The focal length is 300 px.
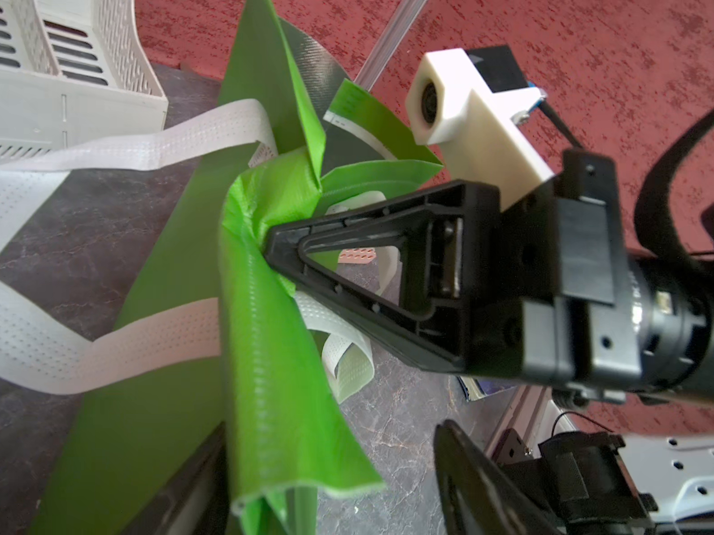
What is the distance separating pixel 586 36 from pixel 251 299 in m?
0.71

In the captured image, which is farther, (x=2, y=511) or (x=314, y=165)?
(x=2, y=511)

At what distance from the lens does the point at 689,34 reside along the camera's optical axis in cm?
46.8

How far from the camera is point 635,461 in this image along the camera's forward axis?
0.30 metres

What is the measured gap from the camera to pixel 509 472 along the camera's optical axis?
396 mm

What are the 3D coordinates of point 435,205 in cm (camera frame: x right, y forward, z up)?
(2.9, 11.7, 2.2)

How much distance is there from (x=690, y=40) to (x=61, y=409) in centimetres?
83.9

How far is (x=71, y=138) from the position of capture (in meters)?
0.27

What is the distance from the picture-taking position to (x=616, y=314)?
0.08m

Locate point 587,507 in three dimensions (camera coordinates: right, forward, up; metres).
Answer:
(0.214, 0.299, -0.210)

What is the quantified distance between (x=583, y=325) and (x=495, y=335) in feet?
0.07

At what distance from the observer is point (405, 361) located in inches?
4.33

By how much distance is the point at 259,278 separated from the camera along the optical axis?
0.10m

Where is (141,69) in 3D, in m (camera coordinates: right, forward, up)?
(-0.240, 0.316, 0.206)

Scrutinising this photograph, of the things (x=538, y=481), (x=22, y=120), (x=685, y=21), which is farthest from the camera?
(x=685, y=21)

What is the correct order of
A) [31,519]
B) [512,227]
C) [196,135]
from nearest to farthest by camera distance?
[512,227], [196,135], [31,519]

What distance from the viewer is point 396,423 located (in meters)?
0.37

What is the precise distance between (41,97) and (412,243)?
32.5 centimetres

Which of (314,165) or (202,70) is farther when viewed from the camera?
(202,70)

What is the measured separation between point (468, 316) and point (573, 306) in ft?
0.09

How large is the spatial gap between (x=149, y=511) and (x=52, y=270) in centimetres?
27.7

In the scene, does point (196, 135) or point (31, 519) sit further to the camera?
point (31, 519)

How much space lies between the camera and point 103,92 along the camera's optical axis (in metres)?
0.25
